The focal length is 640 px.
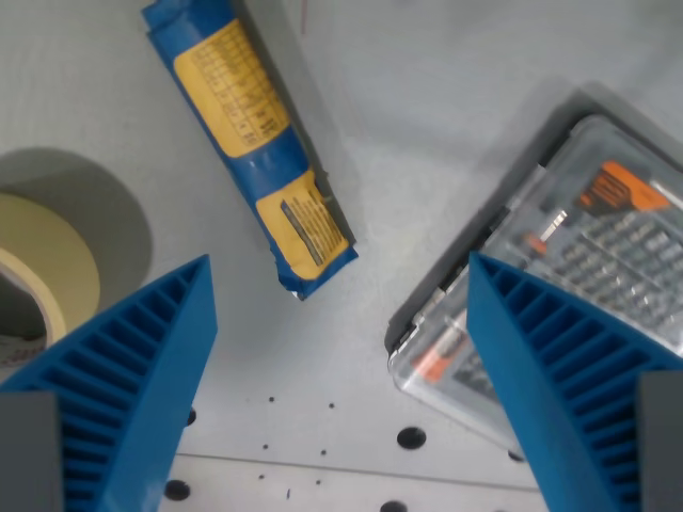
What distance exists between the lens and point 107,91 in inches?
12.01

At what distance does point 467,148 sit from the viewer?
319 mm

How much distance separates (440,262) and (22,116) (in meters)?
0.219

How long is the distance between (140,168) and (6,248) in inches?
2.82

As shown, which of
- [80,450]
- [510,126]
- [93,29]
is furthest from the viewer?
[510,126]

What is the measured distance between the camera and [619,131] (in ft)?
0.981

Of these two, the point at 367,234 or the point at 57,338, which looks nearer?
the point at 57,338

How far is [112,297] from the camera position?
353 millimetres

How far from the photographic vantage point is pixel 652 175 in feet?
0.998

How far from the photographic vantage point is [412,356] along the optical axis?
0.352 meters

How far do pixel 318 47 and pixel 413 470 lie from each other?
0.262 meters

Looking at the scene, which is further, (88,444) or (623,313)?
(623,313)

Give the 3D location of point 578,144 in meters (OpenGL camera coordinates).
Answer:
(0.109, 0.055, -0.302)

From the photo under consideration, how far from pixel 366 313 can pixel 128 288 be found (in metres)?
0.130

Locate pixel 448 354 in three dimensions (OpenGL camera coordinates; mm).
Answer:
(56, -50, -350)

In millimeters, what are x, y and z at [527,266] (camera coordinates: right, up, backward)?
(92, -2, -327)

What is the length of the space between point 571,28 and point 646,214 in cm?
9.5

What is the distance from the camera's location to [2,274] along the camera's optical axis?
34.6 cm

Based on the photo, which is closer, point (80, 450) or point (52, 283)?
point (80, 450)

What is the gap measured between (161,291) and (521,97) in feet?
0.757

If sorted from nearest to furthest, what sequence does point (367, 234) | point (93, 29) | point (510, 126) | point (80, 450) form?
point (80, 450), point (93, 29), point (510, 126), point (367, 234)

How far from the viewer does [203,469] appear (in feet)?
1.337

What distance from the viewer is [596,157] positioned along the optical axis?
0.990ft
